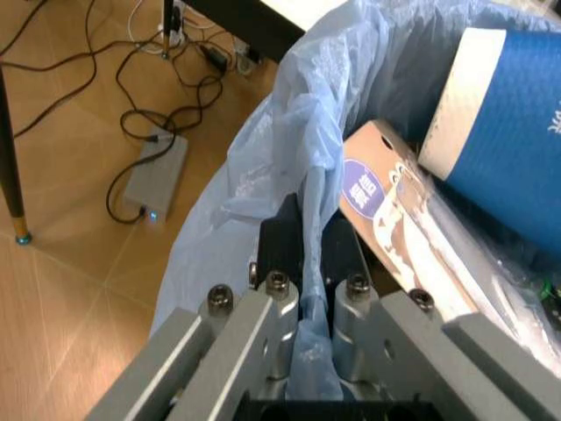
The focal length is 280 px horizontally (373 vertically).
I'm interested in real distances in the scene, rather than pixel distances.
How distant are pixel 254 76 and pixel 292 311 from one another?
55.37 inches

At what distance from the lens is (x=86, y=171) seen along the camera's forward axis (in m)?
0.924

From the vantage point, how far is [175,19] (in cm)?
117.8

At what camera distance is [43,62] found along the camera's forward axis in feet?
3.342

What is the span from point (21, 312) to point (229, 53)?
3.571 ft

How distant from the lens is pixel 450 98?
0.181m

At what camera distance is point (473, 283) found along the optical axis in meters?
0.173

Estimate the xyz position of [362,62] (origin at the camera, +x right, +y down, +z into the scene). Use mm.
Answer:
(52, -69, 177)

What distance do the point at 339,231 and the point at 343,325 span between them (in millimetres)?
33

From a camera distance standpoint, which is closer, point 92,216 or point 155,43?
point 92,216

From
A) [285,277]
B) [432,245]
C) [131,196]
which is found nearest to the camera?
[285,277]

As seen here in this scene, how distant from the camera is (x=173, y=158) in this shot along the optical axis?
1.010 metres

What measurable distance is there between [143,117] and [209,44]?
0.470 m

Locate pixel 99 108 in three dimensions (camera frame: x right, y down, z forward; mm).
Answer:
(-649, -282, 1026)

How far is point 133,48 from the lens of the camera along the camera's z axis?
118.9 centimetres

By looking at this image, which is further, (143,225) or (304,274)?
(143,225)

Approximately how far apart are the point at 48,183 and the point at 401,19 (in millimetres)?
1042

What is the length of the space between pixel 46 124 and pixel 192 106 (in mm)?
490

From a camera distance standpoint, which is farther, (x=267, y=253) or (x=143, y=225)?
(x=143, y=225)

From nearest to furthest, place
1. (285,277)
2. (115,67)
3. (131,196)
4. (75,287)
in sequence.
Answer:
(285,277) → (75,287) → (131,196) → (115,67)

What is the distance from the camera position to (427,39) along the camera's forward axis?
0.612 feet

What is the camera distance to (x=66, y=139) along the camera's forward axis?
36.95 inches

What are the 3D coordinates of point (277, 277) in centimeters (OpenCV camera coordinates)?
(0.0, 1.7, 9.9)
